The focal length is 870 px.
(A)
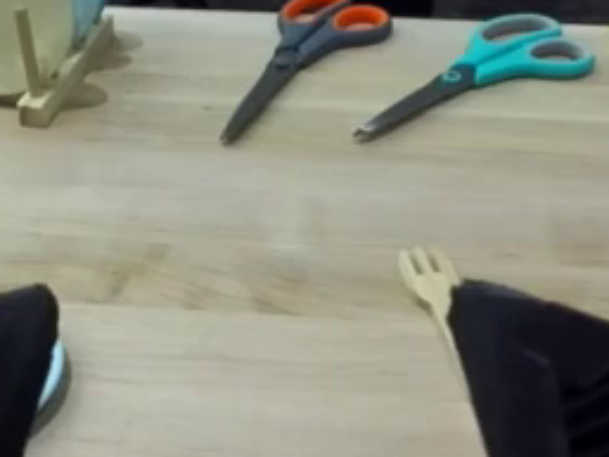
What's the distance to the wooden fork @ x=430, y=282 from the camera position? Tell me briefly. Maybe 419 mm.
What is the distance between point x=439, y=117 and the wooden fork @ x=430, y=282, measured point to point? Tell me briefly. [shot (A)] Approximately 162 mm.
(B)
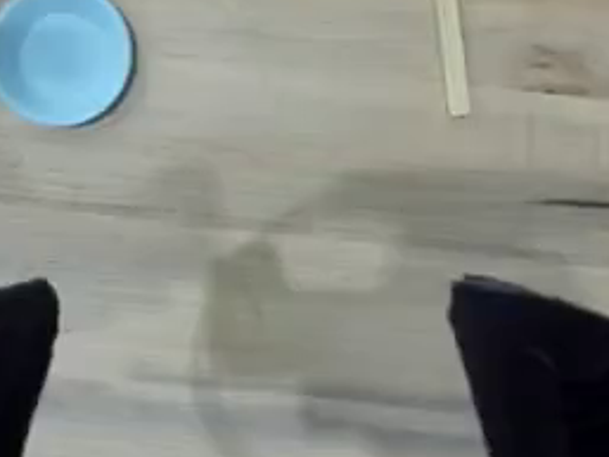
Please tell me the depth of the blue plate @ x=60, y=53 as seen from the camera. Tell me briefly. 470 mm.
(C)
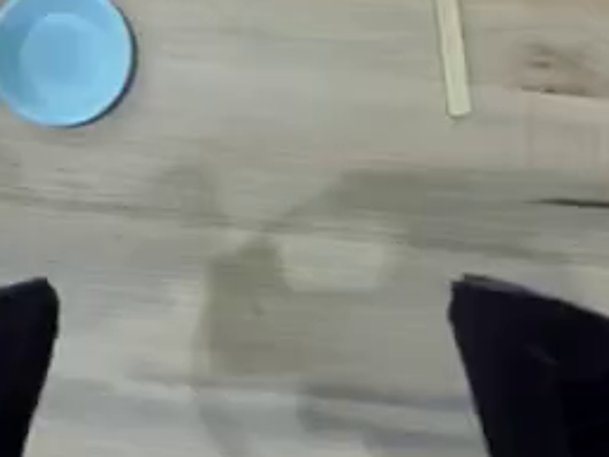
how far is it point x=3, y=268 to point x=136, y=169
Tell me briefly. About 93 mm.
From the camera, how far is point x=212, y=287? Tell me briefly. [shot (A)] Roughly 416 mm from the viewpoint.
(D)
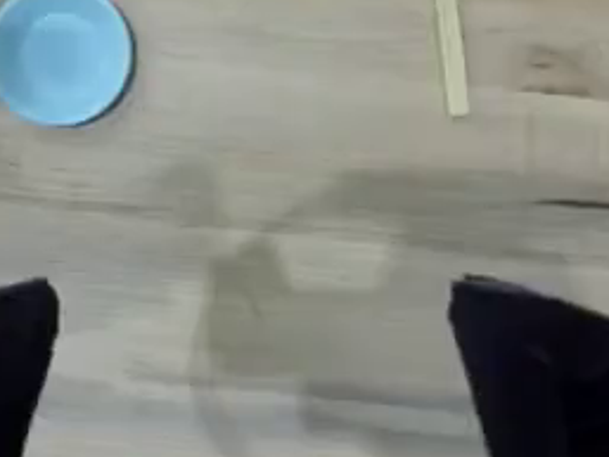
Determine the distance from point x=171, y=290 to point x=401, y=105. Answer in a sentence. I get 164 mm.
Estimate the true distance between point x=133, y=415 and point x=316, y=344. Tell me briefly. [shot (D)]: Around 110 mm.
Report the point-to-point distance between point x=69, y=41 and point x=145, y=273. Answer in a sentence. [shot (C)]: The distance is about 135 mm.
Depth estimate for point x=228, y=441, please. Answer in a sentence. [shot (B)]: It's roughly 483 mm from the lens.
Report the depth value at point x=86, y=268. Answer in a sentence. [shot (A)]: Its depth is about 421 mm.
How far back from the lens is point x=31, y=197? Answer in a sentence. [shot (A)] Its depth is about 460 mm.
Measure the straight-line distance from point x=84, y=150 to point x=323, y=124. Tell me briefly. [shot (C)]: 134 mm
